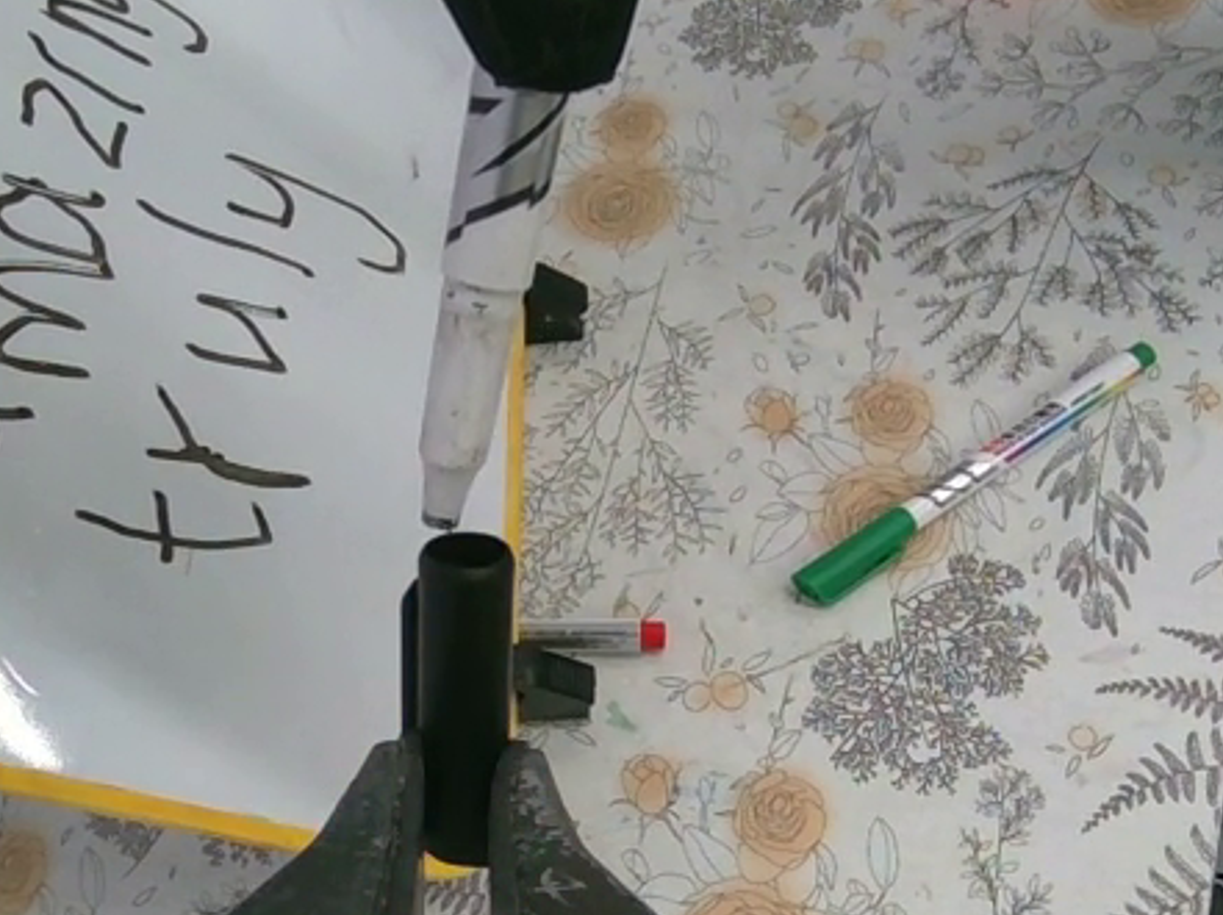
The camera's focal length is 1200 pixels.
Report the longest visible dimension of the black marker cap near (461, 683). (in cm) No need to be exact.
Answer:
~4 centimetres
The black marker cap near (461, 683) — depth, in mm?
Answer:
~137 millimetres
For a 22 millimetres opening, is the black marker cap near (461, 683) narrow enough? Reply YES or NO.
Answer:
YES
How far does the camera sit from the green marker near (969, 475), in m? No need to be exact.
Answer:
~0.38 metres
